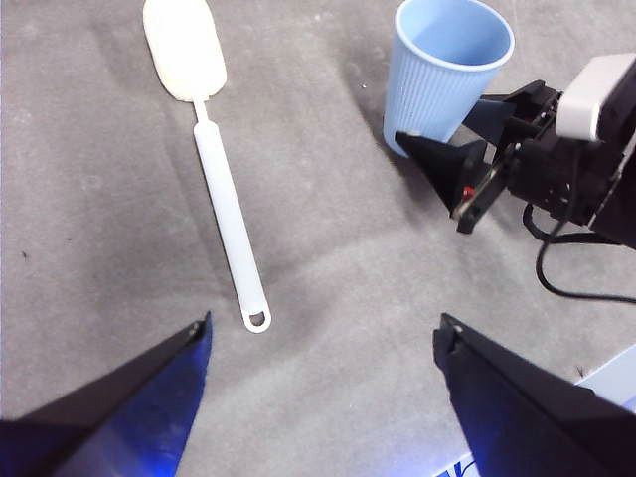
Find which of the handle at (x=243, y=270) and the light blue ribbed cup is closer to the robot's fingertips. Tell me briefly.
Should be the handle.
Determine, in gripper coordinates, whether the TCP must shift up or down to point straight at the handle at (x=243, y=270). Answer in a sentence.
Shift down.
